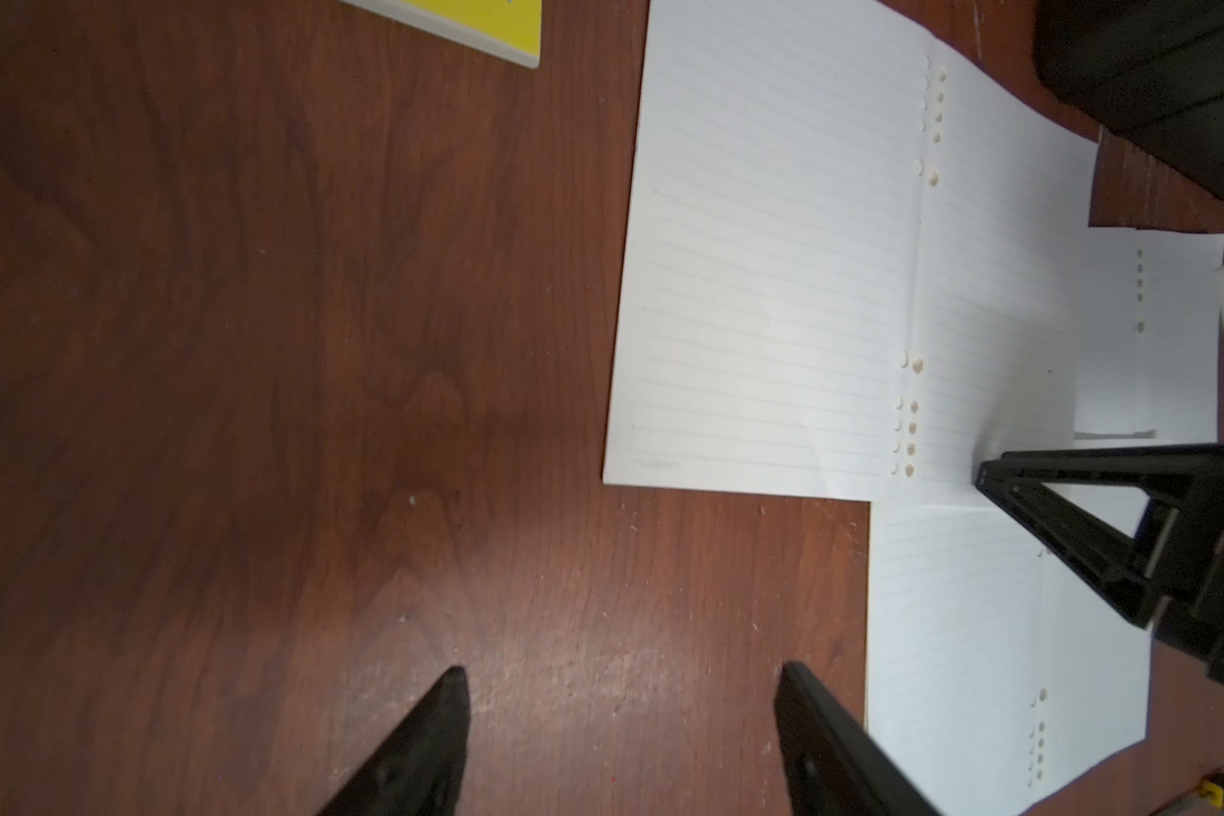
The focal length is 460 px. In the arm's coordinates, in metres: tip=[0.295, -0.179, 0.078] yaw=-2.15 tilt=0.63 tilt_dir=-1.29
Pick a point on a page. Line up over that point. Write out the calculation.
Page: pixel (765, 281)
Spot straight below the gripper: (549, 573)
Gap right in the image ≈ 0.089 m
Gap up in the image ≈ 0.099 m
Image right, in the arm's axes = (cos(yaw), sin(yaw)) = (cos(-2.15), sin(-2.15)) = (-0.547, -0.837)
Image up, in the arm's axes = (-sin(yaw), cos(yaw)) = (0.837, -0.547)
Move = gap right × image right + gap up × image up = 0.089 × (-0.547, -0.837) + 0.099 × (0.837, -0.547) = (0.034, -0.129) m
Target = tip + move = (0.295, -0.179) + (0.034, -0.129) = (0.329, -0.308) m
Length of the move = √(0.034² + (-0.129)²) = 0.133 m
Lined up to begin with (within 0.02 m)? 0.133 ≥ 0.02, so no
